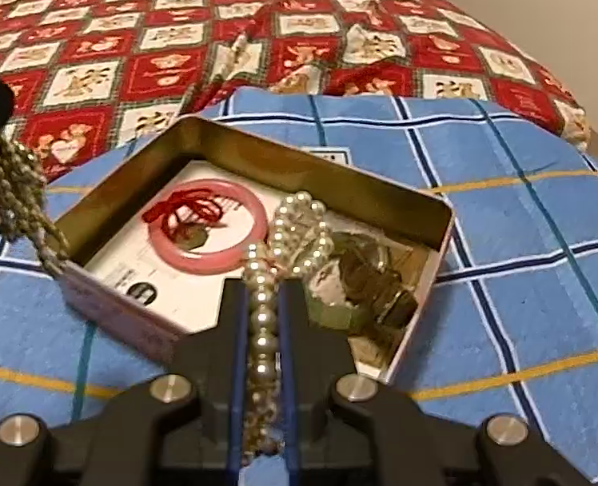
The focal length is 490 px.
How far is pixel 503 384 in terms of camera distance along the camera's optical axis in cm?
24.3

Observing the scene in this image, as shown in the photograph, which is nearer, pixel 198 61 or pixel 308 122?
pixel 308 122

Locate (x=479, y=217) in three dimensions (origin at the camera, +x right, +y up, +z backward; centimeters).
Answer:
(12.8, 1.5, -33.1)

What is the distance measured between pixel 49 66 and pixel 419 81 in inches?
16.48

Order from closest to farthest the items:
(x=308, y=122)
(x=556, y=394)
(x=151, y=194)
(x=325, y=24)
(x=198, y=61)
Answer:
(x=556, y=394), (x=151, y=194), (x=308, y=122), (x=198, y=61), (x=325, y=24)

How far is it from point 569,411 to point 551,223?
145mm

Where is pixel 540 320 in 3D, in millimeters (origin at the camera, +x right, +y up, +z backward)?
(146, -51, -270)

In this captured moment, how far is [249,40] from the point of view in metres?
0.52

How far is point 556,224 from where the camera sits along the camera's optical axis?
320 millimetres

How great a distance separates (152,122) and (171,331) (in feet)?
0.90

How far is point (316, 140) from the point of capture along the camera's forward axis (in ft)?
1.23

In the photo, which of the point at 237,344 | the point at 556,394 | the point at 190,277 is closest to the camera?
the point at 237,344

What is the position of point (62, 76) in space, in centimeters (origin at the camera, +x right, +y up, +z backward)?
(-26.0, 17.8, -47.2)

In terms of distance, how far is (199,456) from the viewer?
7.1 centimetres

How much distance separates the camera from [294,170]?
0.32m

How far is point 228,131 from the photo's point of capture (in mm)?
324

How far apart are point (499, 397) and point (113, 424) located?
0.730 ft

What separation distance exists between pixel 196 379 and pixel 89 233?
0.23 metres

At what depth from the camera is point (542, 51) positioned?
1462mm

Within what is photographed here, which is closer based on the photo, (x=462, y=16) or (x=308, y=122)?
(x=308, y=122)

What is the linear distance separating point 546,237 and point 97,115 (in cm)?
40.4

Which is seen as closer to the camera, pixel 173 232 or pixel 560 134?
pixel 173 232

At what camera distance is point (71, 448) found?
0.227ft
